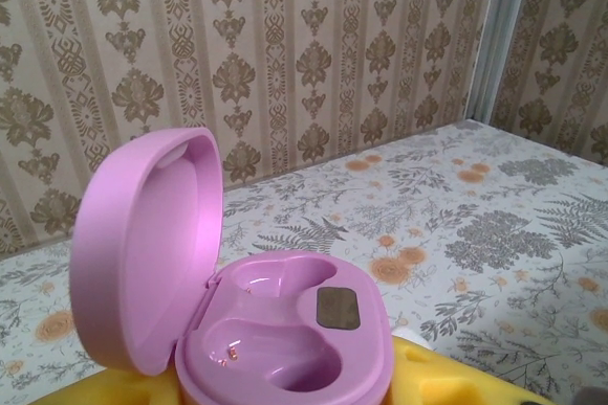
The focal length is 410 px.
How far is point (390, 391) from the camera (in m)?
0.068
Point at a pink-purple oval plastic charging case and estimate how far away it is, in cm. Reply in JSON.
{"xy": [278, 337], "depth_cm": 8.0}
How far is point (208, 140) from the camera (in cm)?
9.4
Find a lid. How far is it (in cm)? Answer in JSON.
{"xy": [148, 227], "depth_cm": 8.5}
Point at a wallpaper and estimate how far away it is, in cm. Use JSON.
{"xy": [550, 98], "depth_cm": 77.3}
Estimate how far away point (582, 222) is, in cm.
54.2
